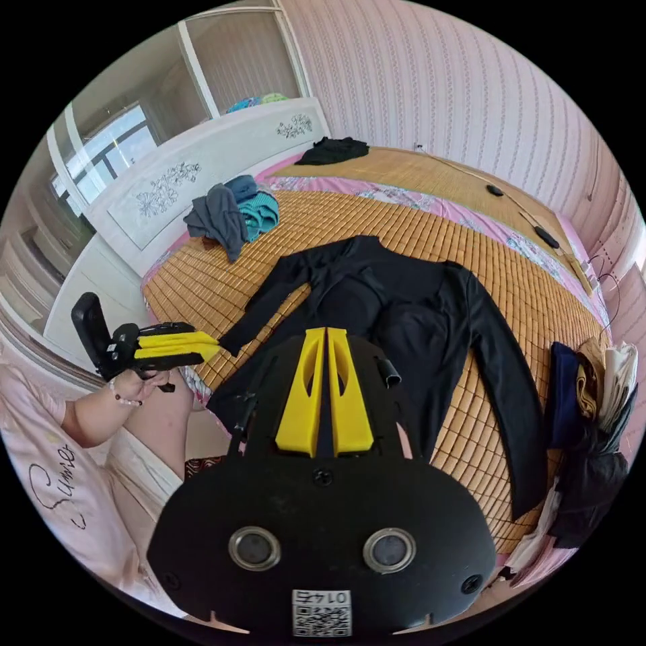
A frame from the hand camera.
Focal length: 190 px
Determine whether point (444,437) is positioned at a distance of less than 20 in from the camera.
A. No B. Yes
B. Yes
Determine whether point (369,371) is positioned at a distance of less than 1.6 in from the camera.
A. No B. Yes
A. No
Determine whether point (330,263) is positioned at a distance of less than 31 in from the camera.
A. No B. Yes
B. Yes
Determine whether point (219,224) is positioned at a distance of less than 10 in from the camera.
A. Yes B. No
B. No
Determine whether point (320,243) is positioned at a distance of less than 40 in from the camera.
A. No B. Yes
B. Yes
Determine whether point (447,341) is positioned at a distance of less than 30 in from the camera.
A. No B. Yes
B. Yes
